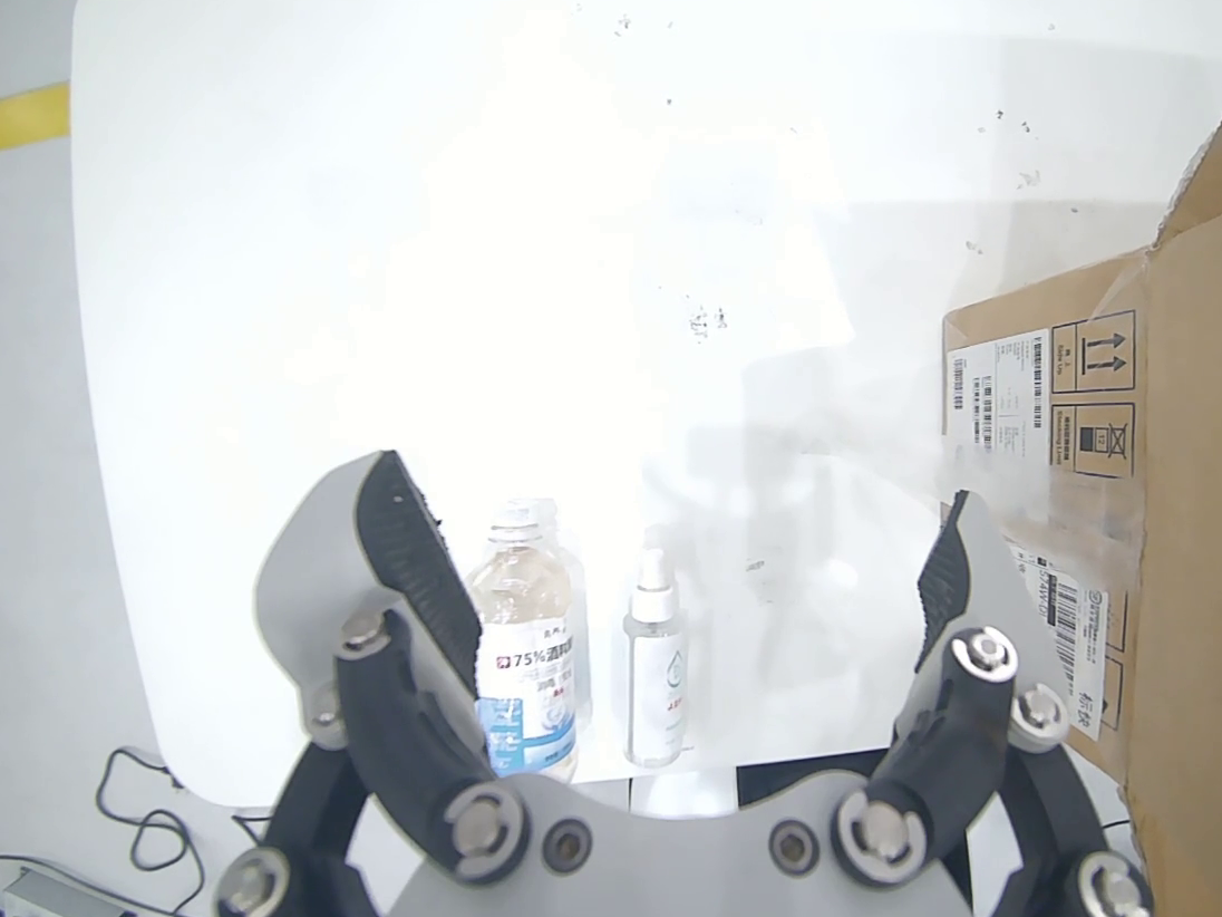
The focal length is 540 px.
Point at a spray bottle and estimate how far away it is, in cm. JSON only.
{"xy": [657, 674], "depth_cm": 33.3}
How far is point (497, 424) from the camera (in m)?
0.34
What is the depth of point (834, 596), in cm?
37.4
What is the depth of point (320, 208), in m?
0.32
